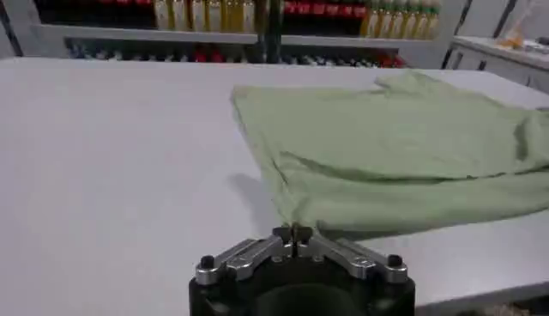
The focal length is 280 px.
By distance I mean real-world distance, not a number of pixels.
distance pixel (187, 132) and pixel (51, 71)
~0.342 metres

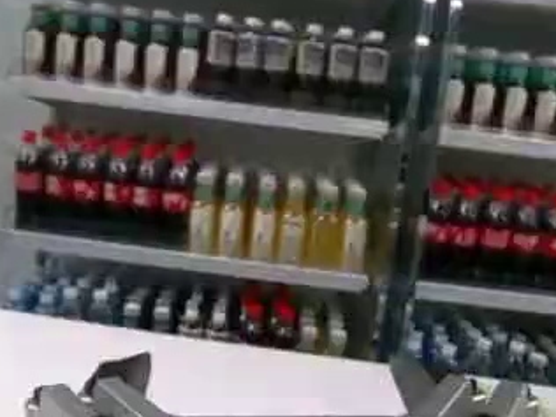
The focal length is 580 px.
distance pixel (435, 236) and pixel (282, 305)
~0.400 metres

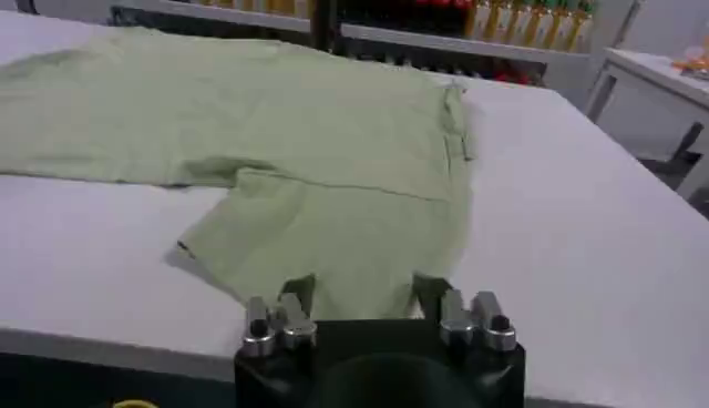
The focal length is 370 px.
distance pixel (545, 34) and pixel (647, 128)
~1.423 metres

